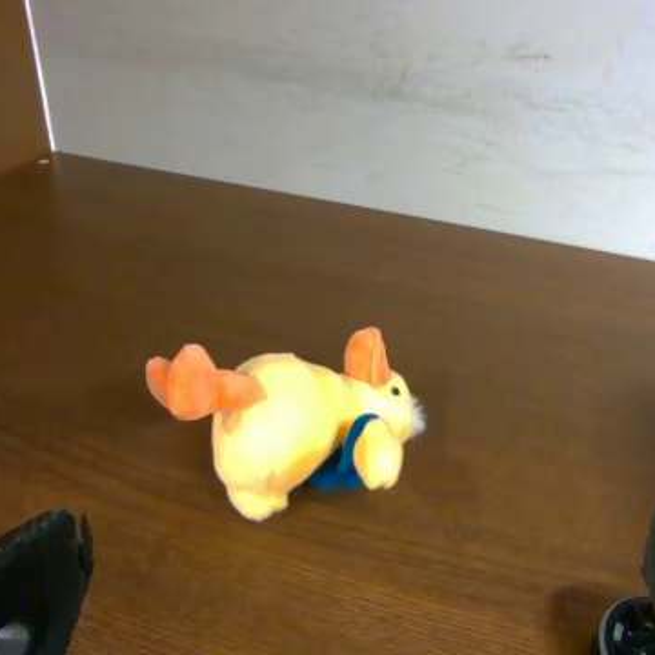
If a left-to-right scan line sweeps across the photo, does it pass the gripper before or after the small black wheel at x=628, y=626?
a) after
b) before
b
In image pixels, stepping by dx = x of the small black wheel at x=628, y=626 minus x of the yellow plush toy at x=293, y=433 moves you which way, right or left?
a) right
b) left
a
If the photo is trimmed a little at a time from the top, which of the yellow plush toy at x=293, y=433 or the small black wheel at x=628, y=626 gets cut off first?
a) the yellow plush toy
b) the small black wheel
a
